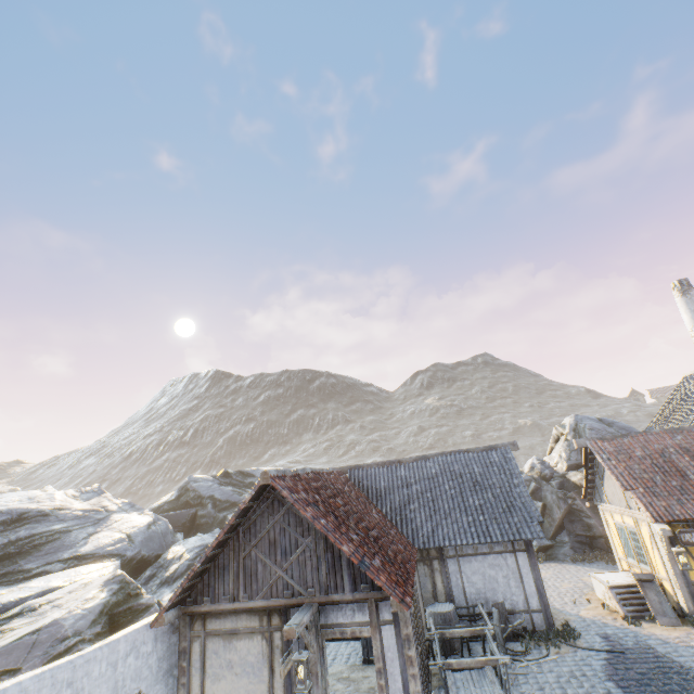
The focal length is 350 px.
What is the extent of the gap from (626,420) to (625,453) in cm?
7307

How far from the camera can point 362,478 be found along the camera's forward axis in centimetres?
1522

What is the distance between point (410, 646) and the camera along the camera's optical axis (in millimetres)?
7754

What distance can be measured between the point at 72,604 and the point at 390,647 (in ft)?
32.5

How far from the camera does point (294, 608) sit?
8.47 meters

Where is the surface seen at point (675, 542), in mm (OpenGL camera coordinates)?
(11011, -6570, -11648)

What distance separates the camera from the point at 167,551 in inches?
773

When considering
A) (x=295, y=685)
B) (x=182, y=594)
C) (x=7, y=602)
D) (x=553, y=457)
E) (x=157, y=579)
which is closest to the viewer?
(x=295, y=685)

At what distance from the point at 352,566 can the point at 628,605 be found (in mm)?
10863

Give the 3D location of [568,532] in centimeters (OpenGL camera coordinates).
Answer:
(1243, -1043, -1945)

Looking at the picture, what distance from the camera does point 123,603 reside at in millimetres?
11852

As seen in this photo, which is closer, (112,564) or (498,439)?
(112,564)

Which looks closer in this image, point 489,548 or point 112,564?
point 489,548

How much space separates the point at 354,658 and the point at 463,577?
454 centimetres

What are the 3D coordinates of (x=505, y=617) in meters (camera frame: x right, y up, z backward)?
(5.16, -8.80, -11.28)

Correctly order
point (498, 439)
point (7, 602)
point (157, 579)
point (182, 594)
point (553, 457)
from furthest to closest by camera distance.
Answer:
point (498, 439) > point (553, 457) > point (157, 579) > point (7, 602) > point (182, 594)

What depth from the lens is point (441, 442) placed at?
2881 inches

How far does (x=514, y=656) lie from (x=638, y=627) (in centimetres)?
436

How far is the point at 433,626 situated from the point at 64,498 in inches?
894

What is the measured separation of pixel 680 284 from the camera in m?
16.0

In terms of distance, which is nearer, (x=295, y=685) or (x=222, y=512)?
(x=295, y=685)

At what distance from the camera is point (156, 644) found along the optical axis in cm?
850

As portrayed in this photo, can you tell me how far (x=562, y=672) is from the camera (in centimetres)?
936
